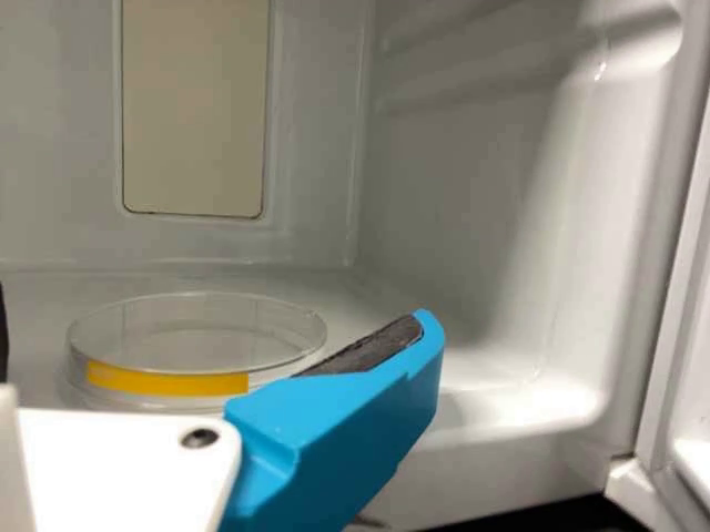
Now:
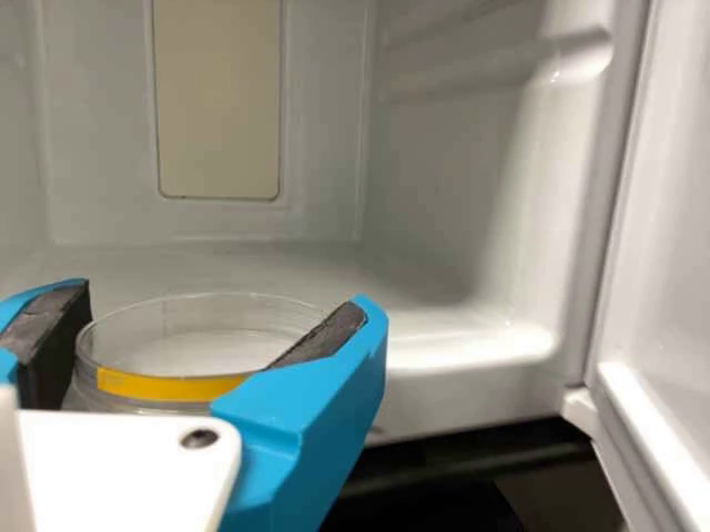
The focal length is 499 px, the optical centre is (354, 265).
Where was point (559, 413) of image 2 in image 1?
[602, 492]
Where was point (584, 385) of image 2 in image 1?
[633, 455]
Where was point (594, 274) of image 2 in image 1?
[651, 315]
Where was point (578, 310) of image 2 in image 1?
[630, 361]
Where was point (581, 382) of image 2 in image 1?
[631, 452]
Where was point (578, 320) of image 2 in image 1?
[629, 374]
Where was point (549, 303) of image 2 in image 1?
[592, 349]
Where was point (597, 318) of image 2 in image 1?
[654, 372]
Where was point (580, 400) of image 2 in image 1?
[629, 475]
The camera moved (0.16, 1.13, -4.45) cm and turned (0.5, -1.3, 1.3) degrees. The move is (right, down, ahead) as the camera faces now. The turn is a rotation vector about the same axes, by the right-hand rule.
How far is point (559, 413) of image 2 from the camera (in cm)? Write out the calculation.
In image 1: (602, 492)
Lens distortion: small
With the camera's turn undone = (602, 492) rotated by (-0.5, 1.3, -1.3) degrees = (623, 494)
Parallax in y = 494 − 413 = 81 px
Pixels from centre = 494 − 265 = 229 px
Depth = (focal length × move down − pixels from centre × move ahead) / parallax = (499 × 1.13 − 229 × (-4.45)) / 81 = (563.87 − (-1019.05)) / 81 = 1582.92 / 81 = 19.5 cm
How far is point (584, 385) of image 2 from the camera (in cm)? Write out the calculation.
In image 1: (633, 455)
Lens distortion: small
With the camera's turn undone = (633, 455) rotated by (-0.5, 1.3, -1.3) degrees = (653, 456)
Parallax in y = 456 − 385 = 71 px
Pixels from centre = 456 − 265 = 191 px
Depth = (focal length × move down − pixels from centre × move ahead) / parallax = (499 × 1.13 − 191 × (-4.45)) / 71 = (563.87 − (-849.95)) / 71 = 1413.82 / 71 = 19.9 cm
